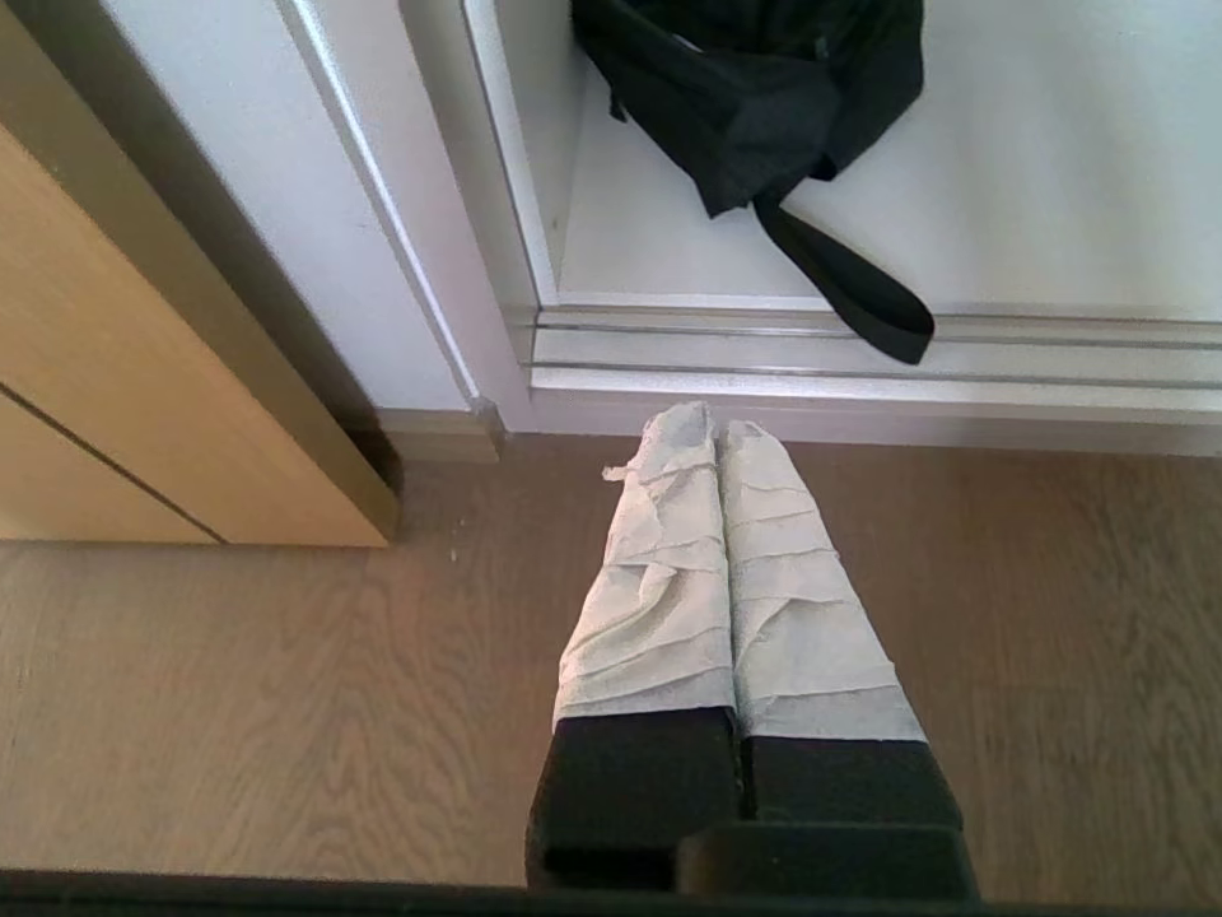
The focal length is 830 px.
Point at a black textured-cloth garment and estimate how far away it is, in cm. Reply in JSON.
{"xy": [765, 84], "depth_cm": 71.6}
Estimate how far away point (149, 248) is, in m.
0.413
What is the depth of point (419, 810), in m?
0.658
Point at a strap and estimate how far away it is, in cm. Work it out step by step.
Position in the image: (873, 301)
Endpoints: (762, 227), (928, 343)
Apparent span = sqrt((928 - 762)^2 + (343 - 227)^2) = 203 px
Real span: about 18.7 cm
Depth = focal length * real span / apparent span = 830 * 18.7 / 203 = 76.5 cm
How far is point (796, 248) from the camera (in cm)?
75.6
